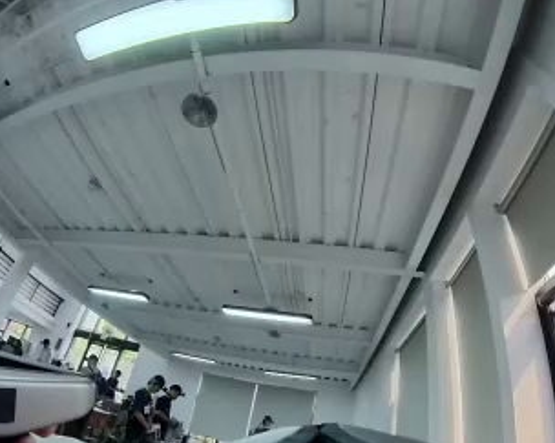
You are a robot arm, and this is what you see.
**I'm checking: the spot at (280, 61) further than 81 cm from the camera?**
Yes.

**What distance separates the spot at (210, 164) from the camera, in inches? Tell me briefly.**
Along the camera's viewing axis, the spot at (210, 164) is 84.9 in out.

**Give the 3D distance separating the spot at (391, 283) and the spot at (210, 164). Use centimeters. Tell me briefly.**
Measured point to point, the spot at (391, 283) and the spot at (210, 164) are 207.6 cm apart.

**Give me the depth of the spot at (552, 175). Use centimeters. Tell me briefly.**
The spot at (552, 175) has a depth from the camera of 95.9 cm.

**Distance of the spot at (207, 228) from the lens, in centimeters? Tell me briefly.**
The spot at (207, 228) sits 273.0 cm from the camera.

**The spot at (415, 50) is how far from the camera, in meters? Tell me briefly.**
The spot at (415, 50) is at a depth of 1.254 m.

